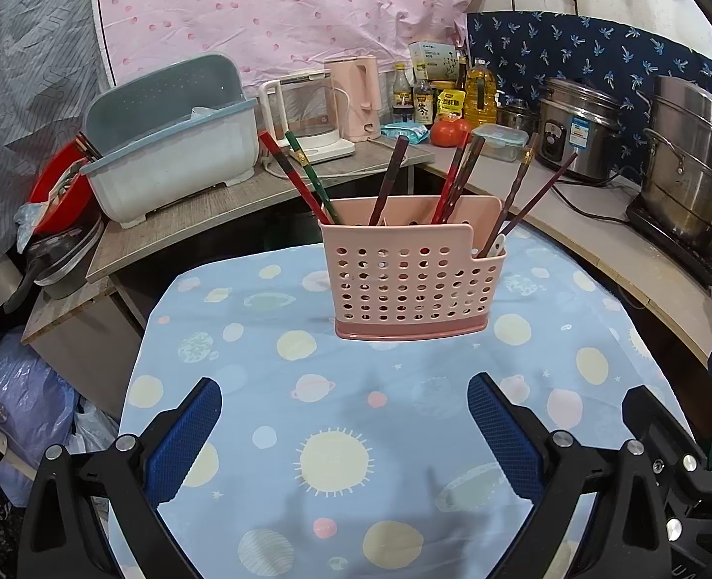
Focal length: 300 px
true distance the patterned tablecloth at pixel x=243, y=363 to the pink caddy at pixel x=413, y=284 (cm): 21.2
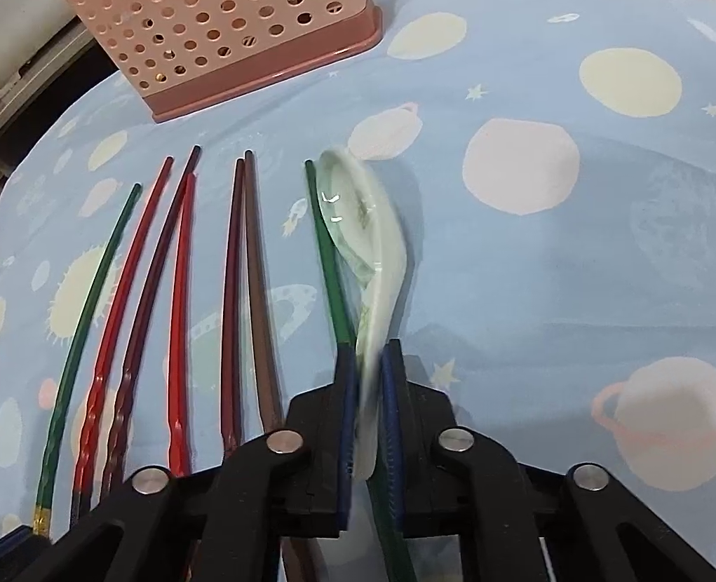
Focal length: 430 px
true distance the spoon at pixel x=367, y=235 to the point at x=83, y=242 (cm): 20.9
